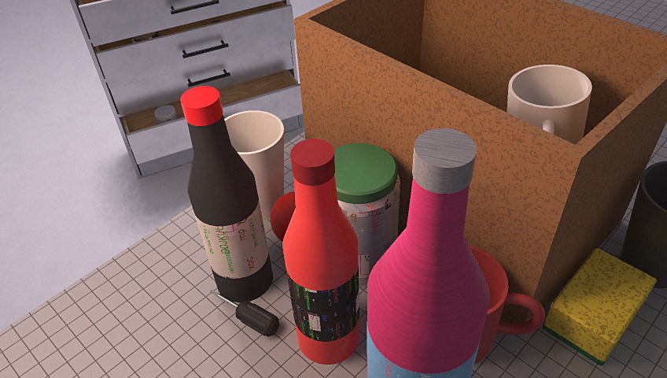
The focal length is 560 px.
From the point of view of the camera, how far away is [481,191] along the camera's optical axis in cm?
47.6

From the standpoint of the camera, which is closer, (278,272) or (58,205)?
(278,272)

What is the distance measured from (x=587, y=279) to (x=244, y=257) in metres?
0.323

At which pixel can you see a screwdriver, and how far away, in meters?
(254,316), 0.540 meters

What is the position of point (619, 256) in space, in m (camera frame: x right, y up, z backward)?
(0.303, -0.071, -0.598)

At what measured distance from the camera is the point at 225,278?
0.551 meters

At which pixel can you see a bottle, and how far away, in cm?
(429,273), 31.1 cm

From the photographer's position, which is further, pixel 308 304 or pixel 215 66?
pixel 215 66

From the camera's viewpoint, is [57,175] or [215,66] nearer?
[215,66]

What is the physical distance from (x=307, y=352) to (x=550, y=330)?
229 mm

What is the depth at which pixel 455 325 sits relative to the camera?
324mm

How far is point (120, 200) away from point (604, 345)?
5.520 feet

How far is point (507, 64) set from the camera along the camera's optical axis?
2.049ft

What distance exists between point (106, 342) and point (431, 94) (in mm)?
387

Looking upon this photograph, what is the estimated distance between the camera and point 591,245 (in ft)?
1.886

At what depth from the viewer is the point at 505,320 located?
0.545 m

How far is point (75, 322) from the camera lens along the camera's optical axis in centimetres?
56.7

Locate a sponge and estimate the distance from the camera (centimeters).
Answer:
[598,305], 50.8 centimeters

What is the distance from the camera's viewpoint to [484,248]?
0.512m

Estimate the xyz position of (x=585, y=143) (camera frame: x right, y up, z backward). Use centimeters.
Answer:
(17.7, 3.2, -39.5)
